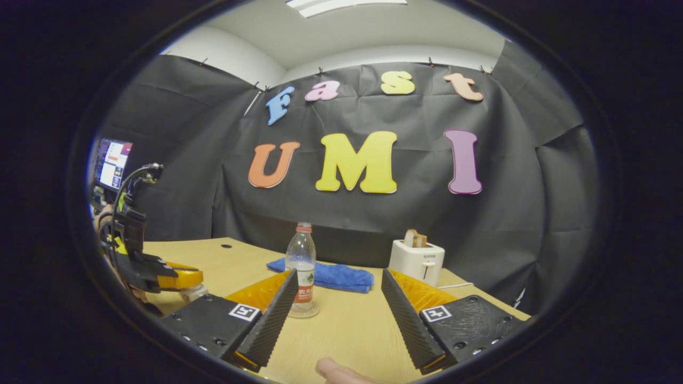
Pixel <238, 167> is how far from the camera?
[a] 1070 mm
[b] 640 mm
[a] 1070 mm
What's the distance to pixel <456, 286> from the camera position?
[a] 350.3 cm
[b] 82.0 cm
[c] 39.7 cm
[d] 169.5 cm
[c] 39.7 cm
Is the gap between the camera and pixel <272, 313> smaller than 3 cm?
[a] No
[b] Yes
[a] No
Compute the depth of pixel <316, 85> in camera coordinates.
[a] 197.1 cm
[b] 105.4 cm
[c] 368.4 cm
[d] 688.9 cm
[b] 105.4 cm
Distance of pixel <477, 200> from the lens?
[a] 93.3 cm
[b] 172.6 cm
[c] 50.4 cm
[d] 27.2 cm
[c] 50.4 cm
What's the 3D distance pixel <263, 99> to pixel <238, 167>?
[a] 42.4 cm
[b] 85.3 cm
[b] 85.3 cm
